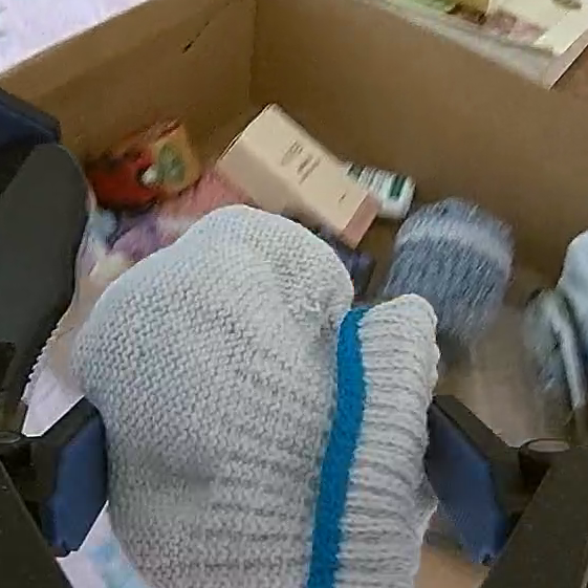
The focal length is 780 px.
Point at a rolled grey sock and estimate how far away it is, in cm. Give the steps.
Pixel: (242, 398)
Endpoints: (95, 408), (426, 417)
Size in the image = sqrt((426 - 95)^2 + (417 - 408)^2) = 331 px
Real size ≈ 5.0 cm
Distance = focal length * real size / size in the image = 780 * 5.0 / 331 = 11.8 cm
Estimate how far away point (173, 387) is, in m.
0.110
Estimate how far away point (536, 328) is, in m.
0.334
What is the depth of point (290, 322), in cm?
12.0
